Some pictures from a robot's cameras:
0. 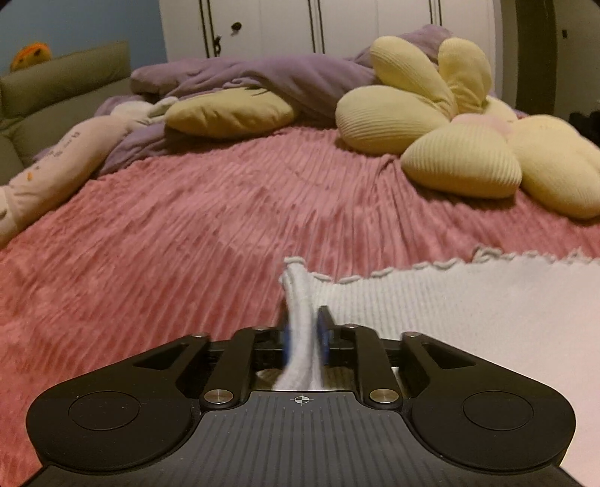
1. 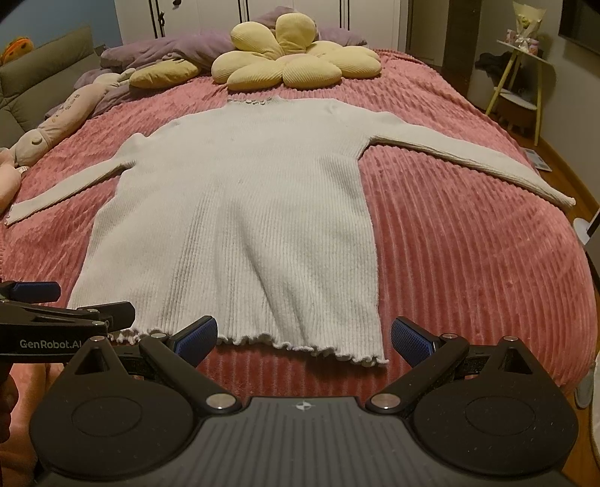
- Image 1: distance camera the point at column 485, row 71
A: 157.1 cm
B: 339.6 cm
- A
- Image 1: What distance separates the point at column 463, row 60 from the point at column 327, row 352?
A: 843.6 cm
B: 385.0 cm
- B
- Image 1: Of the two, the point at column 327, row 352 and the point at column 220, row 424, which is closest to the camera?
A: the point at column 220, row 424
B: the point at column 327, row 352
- A
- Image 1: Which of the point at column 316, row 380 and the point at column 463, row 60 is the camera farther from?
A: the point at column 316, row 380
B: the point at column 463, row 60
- B
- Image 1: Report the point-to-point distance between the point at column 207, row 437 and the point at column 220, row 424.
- 0.5 cm
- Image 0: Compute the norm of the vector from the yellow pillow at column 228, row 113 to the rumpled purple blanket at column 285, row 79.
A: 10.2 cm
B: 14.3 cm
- B
